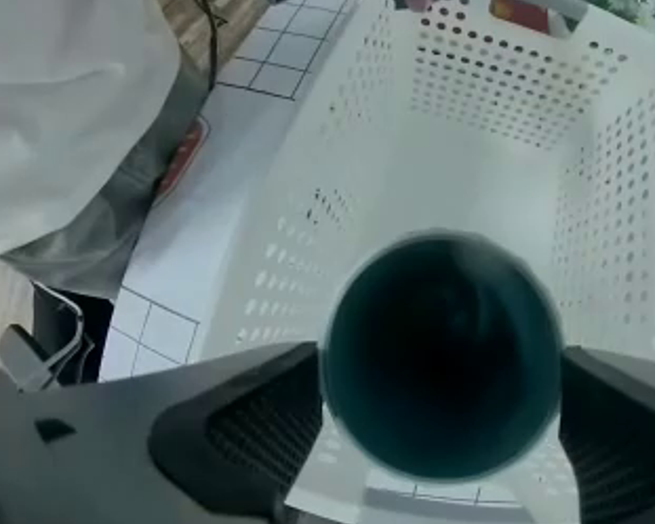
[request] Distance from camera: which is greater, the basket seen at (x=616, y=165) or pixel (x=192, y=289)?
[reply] pixel (x=192, y=289)
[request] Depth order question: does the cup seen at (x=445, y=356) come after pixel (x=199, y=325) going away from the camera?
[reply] no
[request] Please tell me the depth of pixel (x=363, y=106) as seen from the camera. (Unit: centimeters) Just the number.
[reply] 26.3
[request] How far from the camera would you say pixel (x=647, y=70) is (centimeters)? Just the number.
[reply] 14.4
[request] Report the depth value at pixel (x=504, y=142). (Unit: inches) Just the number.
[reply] 12.9
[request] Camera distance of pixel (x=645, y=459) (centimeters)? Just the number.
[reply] 3.9
